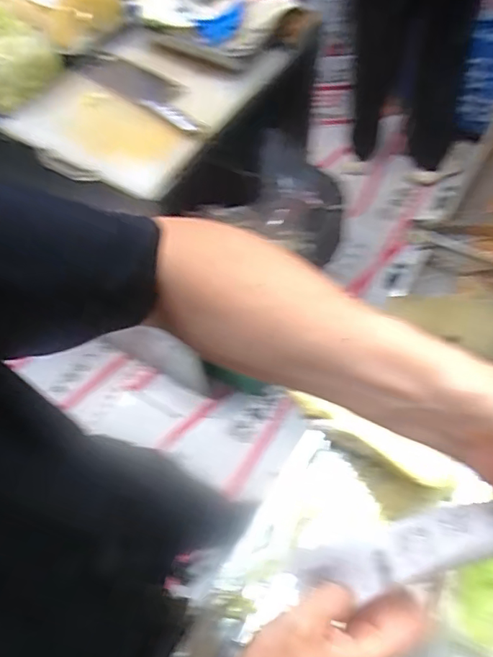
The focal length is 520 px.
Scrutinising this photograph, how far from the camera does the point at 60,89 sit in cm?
95.6

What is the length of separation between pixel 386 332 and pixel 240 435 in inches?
48.92

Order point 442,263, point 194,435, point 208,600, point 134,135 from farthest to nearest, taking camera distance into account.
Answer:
1. point 194,435
2. point 134,135
3. point 442,263
4. point 208,600

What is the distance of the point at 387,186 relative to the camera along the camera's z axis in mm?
1878

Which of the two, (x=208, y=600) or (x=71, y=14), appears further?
(x=71, y=14)

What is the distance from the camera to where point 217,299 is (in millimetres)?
322

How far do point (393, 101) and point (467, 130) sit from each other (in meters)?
0.31

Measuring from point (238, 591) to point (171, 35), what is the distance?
2.996 ft

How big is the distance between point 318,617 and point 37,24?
3.523 ft

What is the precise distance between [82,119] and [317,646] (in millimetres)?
915

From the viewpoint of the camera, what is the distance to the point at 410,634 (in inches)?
10.93

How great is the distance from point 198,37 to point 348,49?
3.118 feet

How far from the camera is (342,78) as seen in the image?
1813mm

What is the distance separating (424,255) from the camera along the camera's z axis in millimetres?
663

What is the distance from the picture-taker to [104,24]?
3.293ft

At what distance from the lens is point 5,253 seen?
1.116 feet

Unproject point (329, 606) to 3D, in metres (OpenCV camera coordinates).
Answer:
(0.050, 0.168, 0.294)

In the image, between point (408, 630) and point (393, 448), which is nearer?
point (408, 630)

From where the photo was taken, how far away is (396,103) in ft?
6.65

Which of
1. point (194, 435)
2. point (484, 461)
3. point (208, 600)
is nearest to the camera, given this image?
point (484, 461)

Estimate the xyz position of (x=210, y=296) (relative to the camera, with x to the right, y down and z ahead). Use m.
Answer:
(-0.021, -0.018, 0.324)

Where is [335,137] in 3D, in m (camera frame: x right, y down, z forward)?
(0.336, -0.700, 1.965)

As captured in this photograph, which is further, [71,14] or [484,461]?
[71,14]
